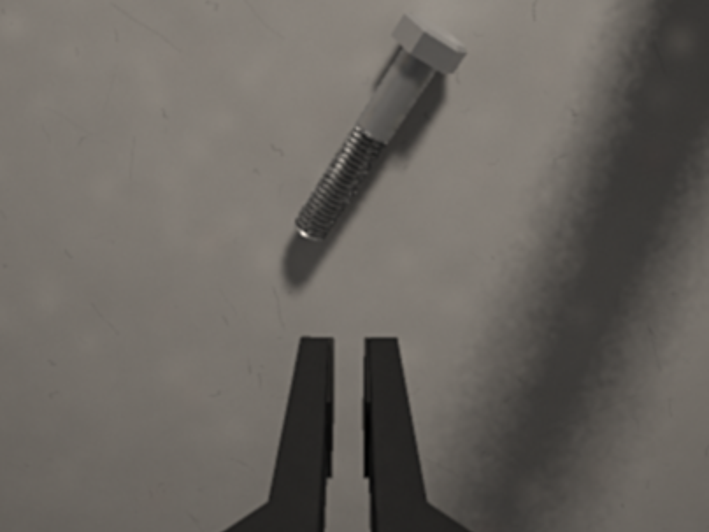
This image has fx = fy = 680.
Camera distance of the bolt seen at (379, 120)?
From the lens, the bolt seen at (379, 120) is about 26 cm away.
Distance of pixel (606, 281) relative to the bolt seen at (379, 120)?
The distance separating the bolt seen at (379, 120) and pixel (606, 281) is roughly 14 cm.
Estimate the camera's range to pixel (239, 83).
The estimated depth of pixel (239, 83) from the camera is 27 cm.
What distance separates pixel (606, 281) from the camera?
The z-distance from the camera to pixel (606, 281) is 33 cm.
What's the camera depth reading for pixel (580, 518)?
The image puts pixel (580, 518) at a depth of 42 cm.
